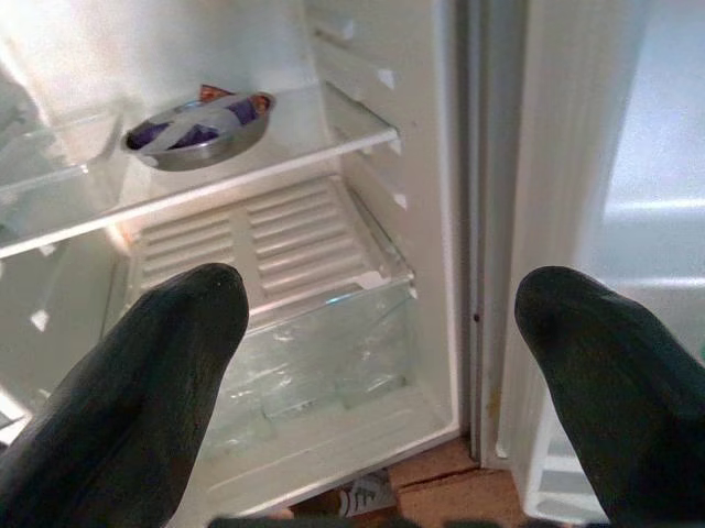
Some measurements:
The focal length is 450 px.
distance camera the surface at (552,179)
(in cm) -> 25.2 centimeters
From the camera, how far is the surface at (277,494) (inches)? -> 22.7 inches
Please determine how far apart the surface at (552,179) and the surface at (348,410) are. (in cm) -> 48.8 centimeters
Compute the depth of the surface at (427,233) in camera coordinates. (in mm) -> 438 millimeters
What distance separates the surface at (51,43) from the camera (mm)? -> 491 millimeters
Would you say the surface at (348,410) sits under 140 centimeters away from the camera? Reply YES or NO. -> YES
